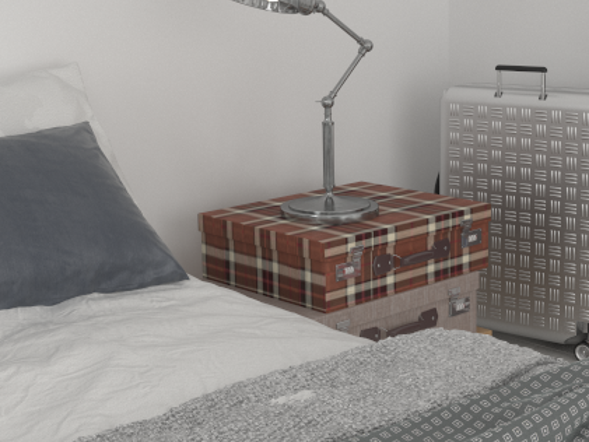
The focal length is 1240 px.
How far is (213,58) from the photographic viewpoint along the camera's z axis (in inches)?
144

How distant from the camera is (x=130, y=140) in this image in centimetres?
350

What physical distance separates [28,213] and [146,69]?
101 centimetres

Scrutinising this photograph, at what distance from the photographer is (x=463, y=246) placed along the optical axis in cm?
345

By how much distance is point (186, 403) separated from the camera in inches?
75.9

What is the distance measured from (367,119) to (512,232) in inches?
24.5

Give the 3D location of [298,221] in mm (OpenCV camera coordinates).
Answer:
(11, 1, 3301)

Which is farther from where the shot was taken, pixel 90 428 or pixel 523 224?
pixel 523 224

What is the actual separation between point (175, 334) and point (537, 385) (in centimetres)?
72

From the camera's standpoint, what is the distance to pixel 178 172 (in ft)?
11.9

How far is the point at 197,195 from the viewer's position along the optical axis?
3695 mm

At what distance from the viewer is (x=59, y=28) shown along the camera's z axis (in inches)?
130

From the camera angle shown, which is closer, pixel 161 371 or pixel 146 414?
pixel 146 414

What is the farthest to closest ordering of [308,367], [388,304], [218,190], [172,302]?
[218,190] > [388,304] > [172,302] > [308,367]

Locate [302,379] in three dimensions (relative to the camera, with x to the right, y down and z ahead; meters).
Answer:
(0.01, 0.26, 2.07)

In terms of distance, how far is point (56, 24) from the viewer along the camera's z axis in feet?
10.8

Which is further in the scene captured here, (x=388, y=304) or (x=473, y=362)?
(x=388, y=304)

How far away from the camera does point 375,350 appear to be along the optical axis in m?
2.19

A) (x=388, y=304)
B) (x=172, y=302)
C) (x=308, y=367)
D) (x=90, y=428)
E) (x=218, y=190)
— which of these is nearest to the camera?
(x=90, y=428)

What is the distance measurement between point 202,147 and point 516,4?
3.97 ft

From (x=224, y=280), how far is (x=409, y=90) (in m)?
1.19

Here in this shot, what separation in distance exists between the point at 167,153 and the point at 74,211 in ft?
3.17

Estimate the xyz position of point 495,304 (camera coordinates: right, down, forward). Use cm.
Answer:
(64, 26, 399)
